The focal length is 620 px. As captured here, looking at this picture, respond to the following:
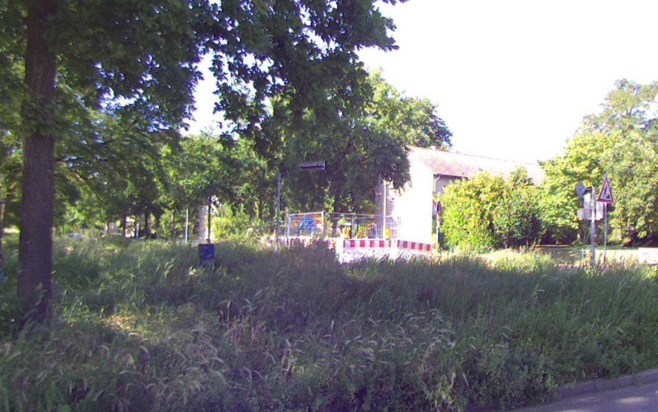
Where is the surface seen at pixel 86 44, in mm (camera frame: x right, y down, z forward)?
(-2115, -1349, 5574)

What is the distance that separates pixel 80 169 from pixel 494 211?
95.3ft

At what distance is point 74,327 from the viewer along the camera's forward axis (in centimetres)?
616

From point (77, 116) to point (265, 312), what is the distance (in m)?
28.8

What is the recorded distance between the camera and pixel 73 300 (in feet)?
24.0

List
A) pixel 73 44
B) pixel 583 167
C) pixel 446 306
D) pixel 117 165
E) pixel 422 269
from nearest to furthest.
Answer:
pixel 73 44 → pixel 446 306 → pixel 422 269 → pixel 117 165 → pixel 583 167

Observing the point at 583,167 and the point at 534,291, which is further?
the point at 583,167

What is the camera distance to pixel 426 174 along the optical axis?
58376 mm

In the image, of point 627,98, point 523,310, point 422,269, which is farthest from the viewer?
point 627,98

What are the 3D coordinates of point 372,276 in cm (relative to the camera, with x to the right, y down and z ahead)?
(64, 97, 885)

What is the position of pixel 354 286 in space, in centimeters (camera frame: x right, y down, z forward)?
(36, 104, 834)

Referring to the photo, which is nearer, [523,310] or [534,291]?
[523,310]

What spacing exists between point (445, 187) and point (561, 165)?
10724 mm

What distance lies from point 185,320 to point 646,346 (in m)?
5.28

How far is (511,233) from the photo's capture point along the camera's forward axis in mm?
45149

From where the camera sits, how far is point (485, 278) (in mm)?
9218

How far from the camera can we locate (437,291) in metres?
8.30

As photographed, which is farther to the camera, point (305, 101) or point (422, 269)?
point (422, 269)

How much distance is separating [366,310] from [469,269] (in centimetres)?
414

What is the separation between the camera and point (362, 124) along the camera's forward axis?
106 feet

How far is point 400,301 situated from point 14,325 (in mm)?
3984

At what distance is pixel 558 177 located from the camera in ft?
132

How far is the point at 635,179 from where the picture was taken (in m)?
31.1
